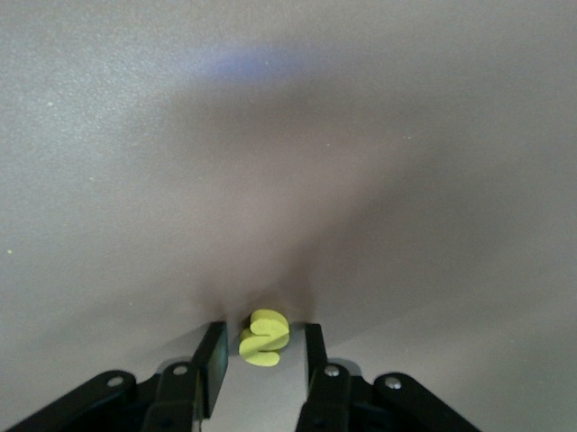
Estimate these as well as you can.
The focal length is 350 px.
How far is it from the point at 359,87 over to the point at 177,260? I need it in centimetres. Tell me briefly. About 10.1 centimeters apart.
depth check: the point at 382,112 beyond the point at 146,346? No.
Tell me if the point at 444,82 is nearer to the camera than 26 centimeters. Yes.
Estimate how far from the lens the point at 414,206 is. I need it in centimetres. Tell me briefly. 14.9 centimeters from the camera.
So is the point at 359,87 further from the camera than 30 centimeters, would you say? No.
